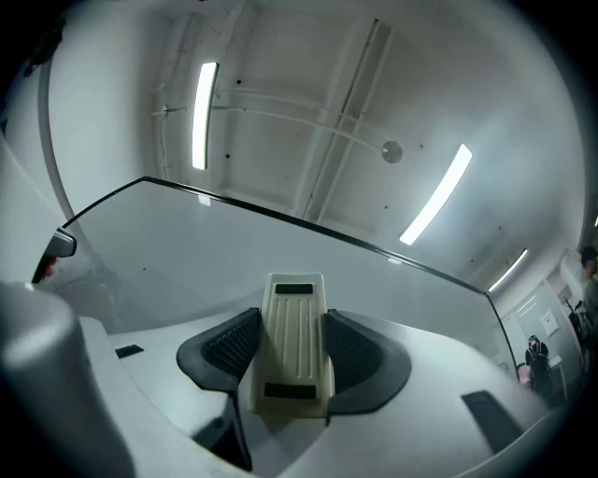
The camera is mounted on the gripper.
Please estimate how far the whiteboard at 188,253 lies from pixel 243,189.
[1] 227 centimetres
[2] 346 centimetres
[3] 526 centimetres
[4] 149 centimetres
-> 1
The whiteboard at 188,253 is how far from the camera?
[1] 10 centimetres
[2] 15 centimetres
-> 2
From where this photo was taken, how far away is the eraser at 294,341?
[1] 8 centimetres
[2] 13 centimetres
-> 1
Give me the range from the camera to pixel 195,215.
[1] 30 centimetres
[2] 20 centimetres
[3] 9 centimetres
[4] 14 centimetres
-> 2
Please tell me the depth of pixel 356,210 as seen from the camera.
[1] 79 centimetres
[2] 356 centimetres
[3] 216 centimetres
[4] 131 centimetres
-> 3
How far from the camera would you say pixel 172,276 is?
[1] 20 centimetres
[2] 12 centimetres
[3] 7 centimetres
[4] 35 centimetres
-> 2
